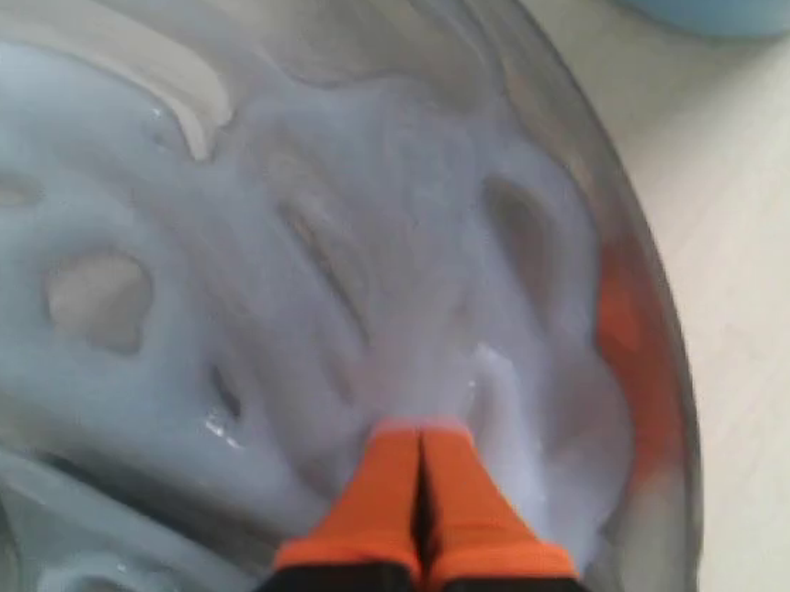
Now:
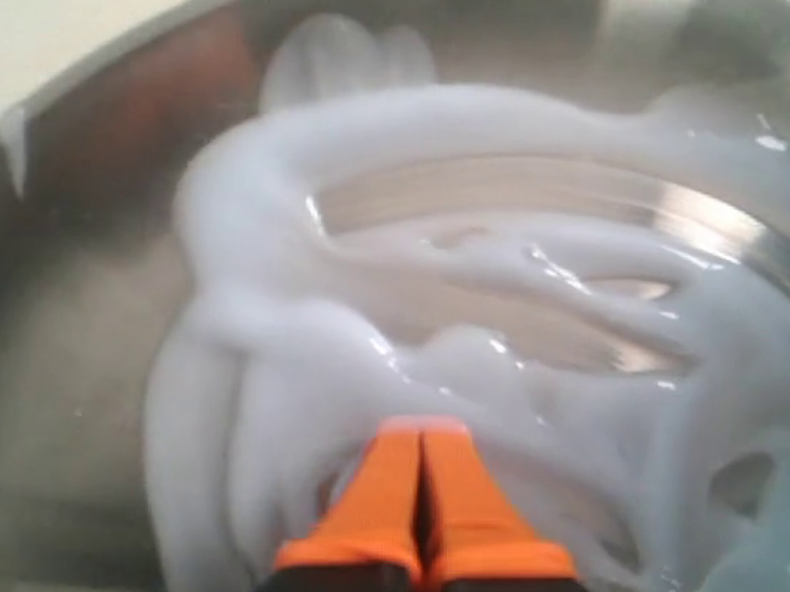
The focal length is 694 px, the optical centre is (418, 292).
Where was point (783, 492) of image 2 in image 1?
[182, 321]
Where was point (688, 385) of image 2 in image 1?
[32, 217]
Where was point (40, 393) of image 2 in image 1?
out of view
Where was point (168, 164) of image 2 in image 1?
out of view
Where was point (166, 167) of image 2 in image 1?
out of view
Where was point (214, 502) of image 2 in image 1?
out of view
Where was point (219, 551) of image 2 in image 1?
out of view
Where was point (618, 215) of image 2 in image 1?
out of view
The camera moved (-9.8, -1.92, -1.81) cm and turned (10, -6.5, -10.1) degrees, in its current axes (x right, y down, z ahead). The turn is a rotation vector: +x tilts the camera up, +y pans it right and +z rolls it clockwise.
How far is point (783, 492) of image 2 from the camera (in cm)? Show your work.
Match in image 1: (182, 321)
Lens distortion: small
Without the rotation = (182, 321) rotated by (-10, 6.5, 10.1) degrees = (251, 406)
Parallax in x = 251 - 783 = -532 px
Pixels from centre = 251 - 418 = -167 px
Depth = (focal length · move right - pixels from centre · move ahead) / parallax = (694 · (-9.8) - (-167) · (-1.81)) / (-532) = (-6801.2 - 302.27) / (-532) = -7103.47 / (-532) = 13.4 cm
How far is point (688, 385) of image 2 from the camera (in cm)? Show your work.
Match in image 1: (32, 217)
Lens distortion: small
Without the rotation = (32, 217) rotated by (-10, 6.5, 10.1) degrees = (140, 283)
Parallax in x = 140 - 688 = -548 px
Pixels from centre = 140 - 418 = -278 px
Depth = (focal length · move right - pixels from centre · move ahead) / parallax = (694 · (-9.8) - (-278) · (-1.81)) / (-548) = (-6801.2 - 503.18) / (-548) = -7304.38 / (-548) = 13.3 cm
